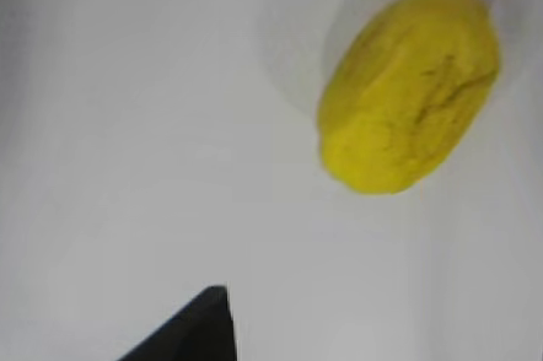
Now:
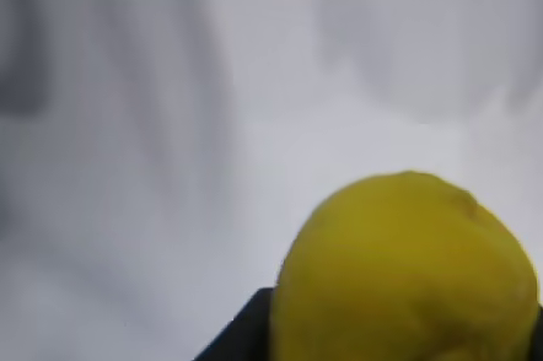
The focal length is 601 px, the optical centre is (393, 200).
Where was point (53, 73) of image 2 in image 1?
out of view
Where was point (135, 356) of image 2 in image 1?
out of view
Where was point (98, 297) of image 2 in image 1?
out of view
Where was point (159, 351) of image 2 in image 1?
out of view
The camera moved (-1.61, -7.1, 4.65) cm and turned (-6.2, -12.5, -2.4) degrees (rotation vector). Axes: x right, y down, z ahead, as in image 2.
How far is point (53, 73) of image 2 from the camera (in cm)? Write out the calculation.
In image 1: out of view, so can't triangulate
Depth ≈ 22.3 cm
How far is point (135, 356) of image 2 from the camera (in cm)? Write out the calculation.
In image 1: out of view, so can't triangulate
Depth ≈ 29.2 cm
